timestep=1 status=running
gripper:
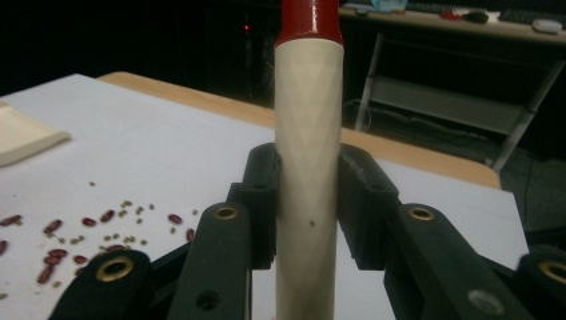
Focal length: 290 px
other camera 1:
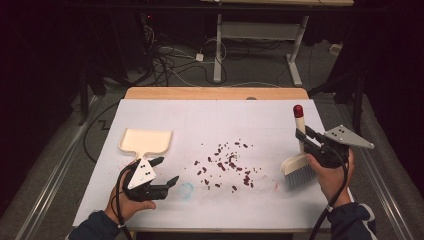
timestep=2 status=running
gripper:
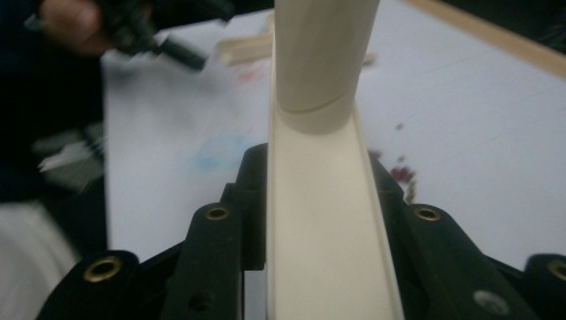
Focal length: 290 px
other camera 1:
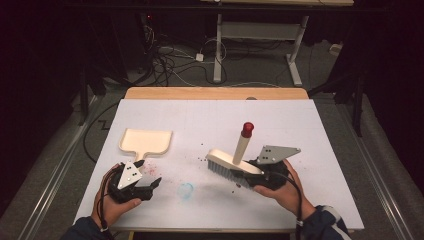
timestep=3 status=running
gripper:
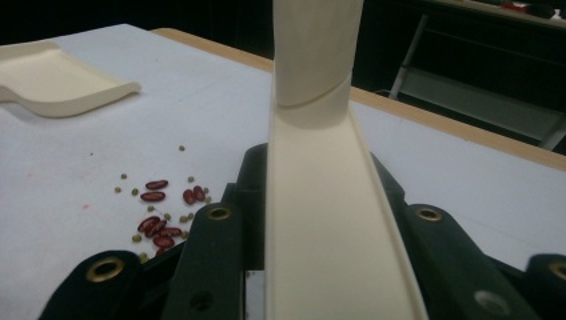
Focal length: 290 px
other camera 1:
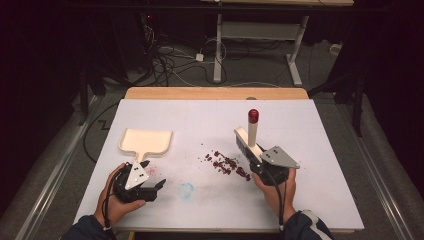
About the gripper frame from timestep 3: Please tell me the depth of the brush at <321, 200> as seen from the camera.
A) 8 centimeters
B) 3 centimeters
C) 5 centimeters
A)
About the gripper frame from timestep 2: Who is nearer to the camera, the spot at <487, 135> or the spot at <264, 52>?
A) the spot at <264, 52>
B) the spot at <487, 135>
B)
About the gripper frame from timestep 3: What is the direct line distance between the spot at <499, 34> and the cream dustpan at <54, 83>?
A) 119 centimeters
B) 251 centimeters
A)
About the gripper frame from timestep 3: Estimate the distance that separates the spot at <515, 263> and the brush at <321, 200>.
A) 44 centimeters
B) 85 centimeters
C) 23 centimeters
C)
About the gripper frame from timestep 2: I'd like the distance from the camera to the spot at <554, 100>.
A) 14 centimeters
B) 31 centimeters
B)
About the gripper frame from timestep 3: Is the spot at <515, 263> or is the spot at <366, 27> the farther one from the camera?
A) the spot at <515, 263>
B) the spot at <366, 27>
B)
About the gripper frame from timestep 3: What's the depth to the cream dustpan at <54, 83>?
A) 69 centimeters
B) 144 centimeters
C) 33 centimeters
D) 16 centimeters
C)
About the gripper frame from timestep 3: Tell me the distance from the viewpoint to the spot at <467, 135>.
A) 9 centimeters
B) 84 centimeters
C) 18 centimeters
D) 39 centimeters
D)
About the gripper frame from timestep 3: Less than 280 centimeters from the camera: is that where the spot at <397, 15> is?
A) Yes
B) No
A)
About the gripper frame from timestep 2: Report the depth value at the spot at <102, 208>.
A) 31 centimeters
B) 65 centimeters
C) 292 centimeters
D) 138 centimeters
A)
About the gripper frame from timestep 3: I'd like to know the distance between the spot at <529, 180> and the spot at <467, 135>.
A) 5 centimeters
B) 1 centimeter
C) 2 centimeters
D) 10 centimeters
D)
